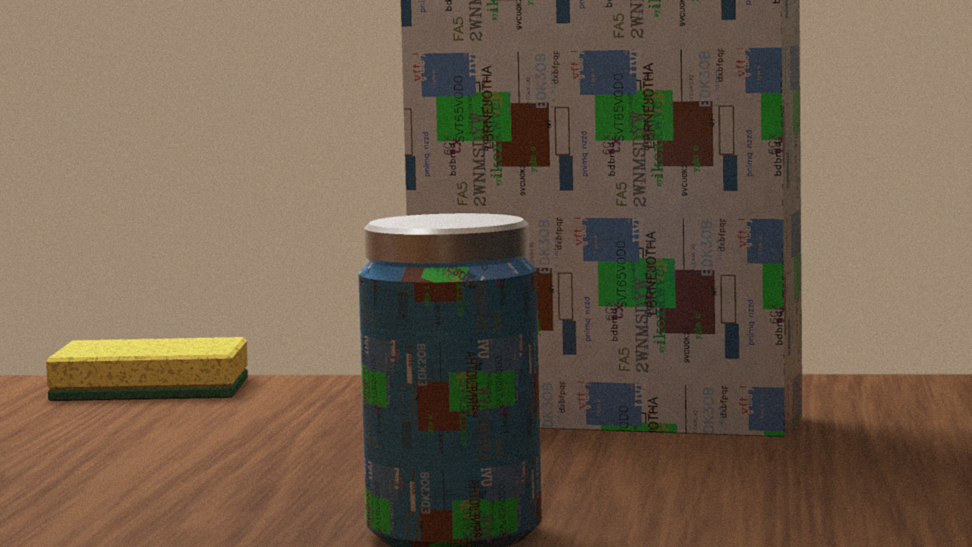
Checking: how far is the sponge near (147, 369) from my camera right now? No need to be exact. Write numbers in words. one hundred twenty-four centimetres
In this photo, does point (10, 407) lie less than 300 centimetres from the point the shot was taken from? yes
Checking: how far is the jar near (450, 381) from my camera right now? No need to be exact. Write numbers in words. eighty-six centimetres
Now find how far the jar near (450, 381) is from the sponge near (147, 369). No need to be exact. Write numbers in words. forty-one centimetres
distance from camera to point (574, 314)? No need to be exact. Write numbers in words. one hundred eleven centimetres
does point (540, 346) exceed 67 centimetres in distance from the camera yes
Which lies at a shorter distance from the camera: point (492, 435) or point (783, 279)? point (492, 435)
How far away does point (579, 254) sit from the point where this was shot? No need to be exact. Write numbers in words. one hundred eleven centimetres
